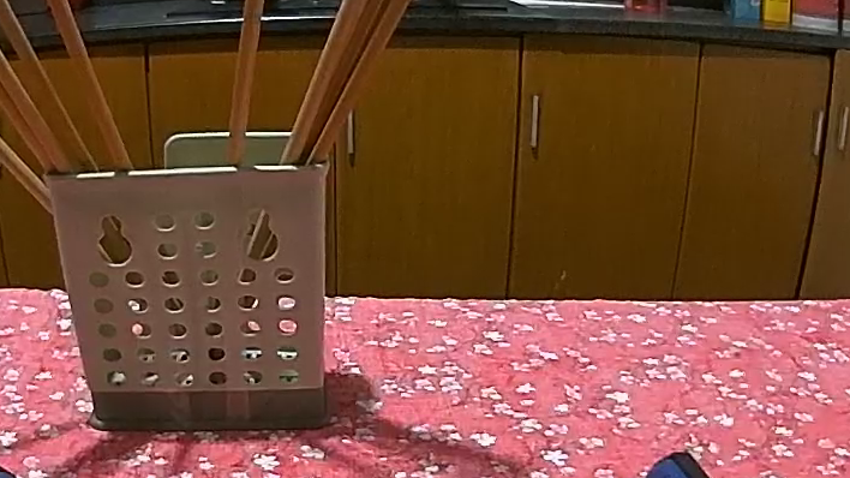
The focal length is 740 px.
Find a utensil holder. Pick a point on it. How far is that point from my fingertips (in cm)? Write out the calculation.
Where the fingertips would meet: pixel (342, 457), depth ≈ 12.9 cm
Utensil holder: pixel (193, 272), depth ≈ 34.9 cm
Ahead = object depth - fingertip depth = 34.9 - 12.9 = 22.0 cm
Right of the fingertips ≈ -6.9 cm
Down from the fingertips ≈ -2.7 cm
Distance = √(ahead² + right² + down²) = √(22.0² + (-6.9)² + (-2.7)²) = 23.2 cm
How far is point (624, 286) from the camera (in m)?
1.635
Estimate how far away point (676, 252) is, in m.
1.606
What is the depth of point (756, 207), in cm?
156.1
